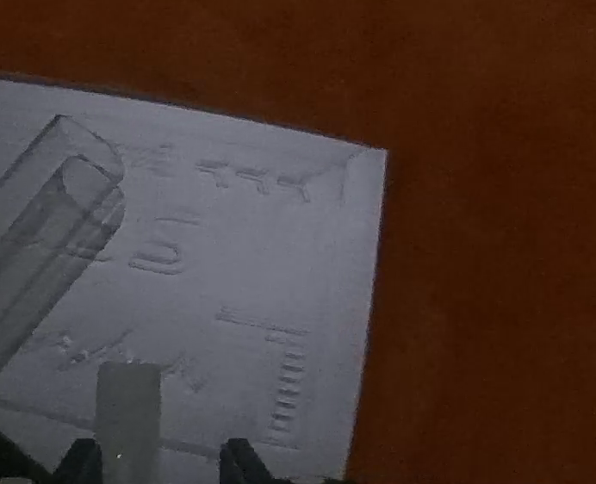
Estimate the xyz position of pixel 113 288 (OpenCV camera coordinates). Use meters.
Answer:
(-0.067, 0.017, 0.226)

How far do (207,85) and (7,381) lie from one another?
0.17 meters

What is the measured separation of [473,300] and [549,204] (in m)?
0.07

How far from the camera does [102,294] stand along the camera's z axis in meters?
0.22

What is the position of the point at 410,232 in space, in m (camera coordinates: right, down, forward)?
(0.050, -0.005, 0.281)

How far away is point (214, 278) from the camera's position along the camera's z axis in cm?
23.4

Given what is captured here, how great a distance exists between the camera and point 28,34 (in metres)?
0.30

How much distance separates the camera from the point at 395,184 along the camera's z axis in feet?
0.95

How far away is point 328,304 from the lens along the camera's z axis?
0.24 metres

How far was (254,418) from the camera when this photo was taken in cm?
21.6

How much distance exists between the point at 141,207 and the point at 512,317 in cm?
16.6

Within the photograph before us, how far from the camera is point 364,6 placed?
33.1 cm

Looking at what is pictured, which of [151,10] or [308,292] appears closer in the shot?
[308,292]

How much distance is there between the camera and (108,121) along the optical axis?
253 mm

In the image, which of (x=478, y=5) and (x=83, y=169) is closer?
(x=83, y=169)

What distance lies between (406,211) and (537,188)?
0.07m

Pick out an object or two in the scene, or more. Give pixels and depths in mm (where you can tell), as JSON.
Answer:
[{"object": "clear tube", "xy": [27, 254]}, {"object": "white tray", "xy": [251, 203], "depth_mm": 250}]
